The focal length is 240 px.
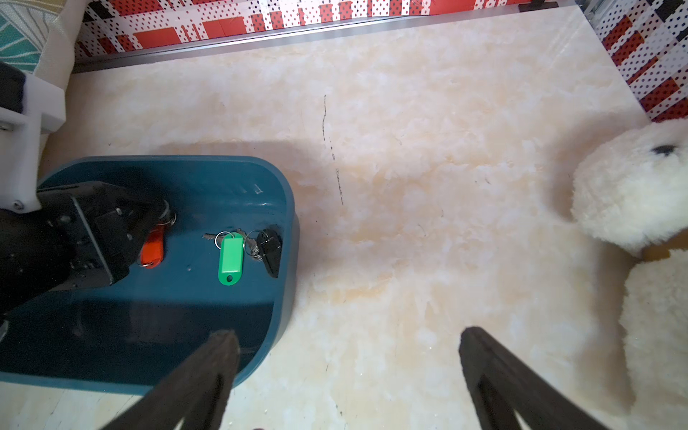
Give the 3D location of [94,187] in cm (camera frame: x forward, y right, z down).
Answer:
(17.0, -17.8, -1.6)

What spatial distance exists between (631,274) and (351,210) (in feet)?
0.78

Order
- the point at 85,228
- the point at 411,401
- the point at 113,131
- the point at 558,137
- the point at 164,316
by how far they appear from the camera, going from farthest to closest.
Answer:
the point at 113,131
the point at 558,137
the point at 164,316
the point at 411,401
the point at 85,228

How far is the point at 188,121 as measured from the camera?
1.038 feet

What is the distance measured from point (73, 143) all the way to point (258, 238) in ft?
0.99

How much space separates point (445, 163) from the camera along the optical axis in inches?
10.55

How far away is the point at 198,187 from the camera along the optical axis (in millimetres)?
250

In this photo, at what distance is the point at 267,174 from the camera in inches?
8.32

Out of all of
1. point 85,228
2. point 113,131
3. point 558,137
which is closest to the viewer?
point 85,228

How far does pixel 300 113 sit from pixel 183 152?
15.3 cm

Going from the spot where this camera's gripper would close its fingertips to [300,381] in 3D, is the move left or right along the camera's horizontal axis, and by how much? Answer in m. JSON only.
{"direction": "left", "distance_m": 0.040}

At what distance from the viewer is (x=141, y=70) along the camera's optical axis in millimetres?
357

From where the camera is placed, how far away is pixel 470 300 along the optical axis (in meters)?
0.22

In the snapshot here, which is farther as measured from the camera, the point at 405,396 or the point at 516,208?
the point at 516,208

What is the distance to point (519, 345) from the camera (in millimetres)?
204

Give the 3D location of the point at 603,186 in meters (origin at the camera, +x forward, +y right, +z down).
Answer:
(0.190, 0.204, -0.018)

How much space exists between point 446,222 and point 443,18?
1.040 ft

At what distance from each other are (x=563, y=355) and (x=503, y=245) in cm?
9.2

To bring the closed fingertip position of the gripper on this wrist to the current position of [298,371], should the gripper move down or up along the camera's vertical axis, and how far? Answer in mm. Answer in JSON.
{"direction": "down", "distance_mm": 79}

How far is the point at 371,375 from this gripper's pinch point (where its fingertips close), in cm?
13.7

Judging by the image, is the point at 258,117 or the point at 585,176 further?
the point at 258,117

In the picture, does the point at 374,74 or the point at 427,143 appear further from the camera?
the point at 374,74

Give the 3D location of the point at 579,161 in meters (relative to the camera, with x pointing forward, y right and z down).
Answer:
(0.256, 0.249, -0.049)

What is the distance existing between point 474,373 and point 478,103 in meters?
0.29

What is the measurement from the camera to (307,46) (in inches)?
13.75

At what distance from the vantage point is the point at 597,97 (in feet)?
0.93

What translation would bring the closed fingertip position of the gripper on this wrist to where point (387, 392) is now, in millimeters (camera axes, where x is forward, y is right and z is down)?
(105, 33, 90)
